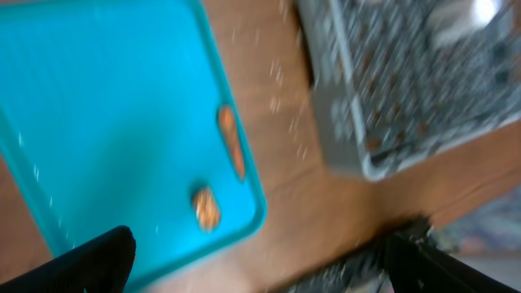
fingers to the teal tray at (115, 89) forward along the tool axis (millimeters): 300
the teal tray lateral position vs fingertips (millimeters): 208 left
